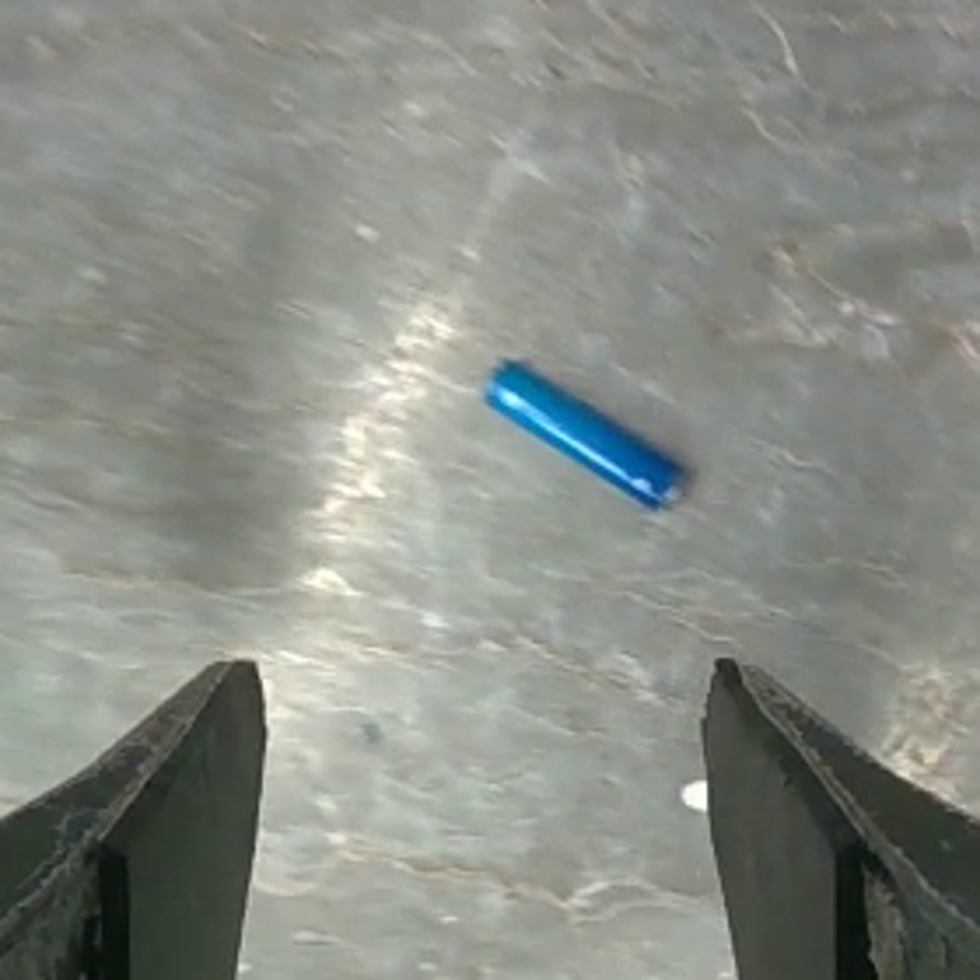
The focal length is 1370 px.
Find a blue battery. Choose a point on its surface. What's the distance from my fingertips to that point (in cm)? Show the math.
Where the fingertips would meet: pixel (477, 695), depth ≈ 14.9 cm
Blue battery: pixel (547, 411), depth ≈ 27.4 cm
Ahead = object depth - fingertip depth = 27.4 - 14.9 = 12.5 cm
Right of the fingertips ≈ 1.2 cm
Down from the fingertips ≈ -4.1 cm
Straight-line distance = √(ahead² + right² + down²) = √(12.5² + 1.2² + (-4.1)²) = 13.2 cm
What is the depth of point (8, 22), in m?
0.307
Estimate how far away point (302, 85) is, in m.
0.292
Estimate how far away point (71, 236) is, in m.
0.305
